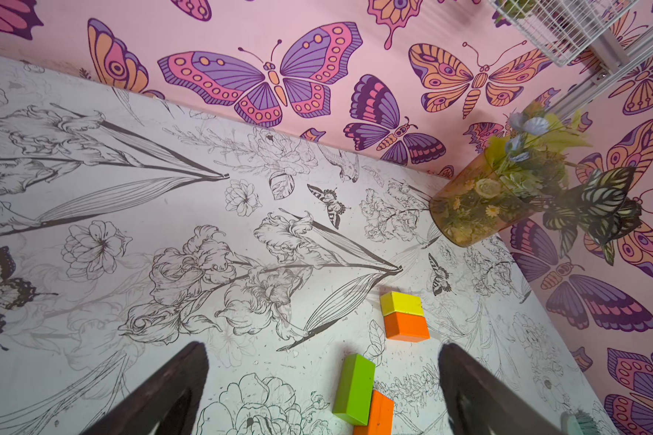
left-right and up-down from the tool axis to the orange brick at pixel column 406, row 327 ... Right by 5 inches / down by 8 inches
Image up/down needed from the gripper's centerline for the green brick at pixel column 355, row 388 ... Down
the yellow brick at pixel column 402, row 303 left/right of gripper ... Right
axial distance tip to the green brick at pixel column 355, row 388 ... 4 inches
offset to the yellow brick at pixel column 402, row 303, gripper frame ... Right by 5 inches / down by 8 inches / forward by 9 inches
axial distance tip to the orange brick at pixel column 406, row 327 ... 8 inches
